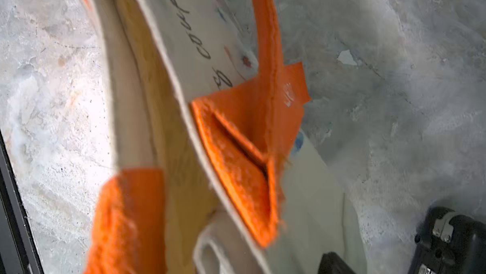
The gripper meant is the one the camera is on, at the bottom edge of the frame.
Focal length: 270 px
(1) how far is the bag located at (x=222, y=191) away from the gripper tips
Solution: ~1.5 inches
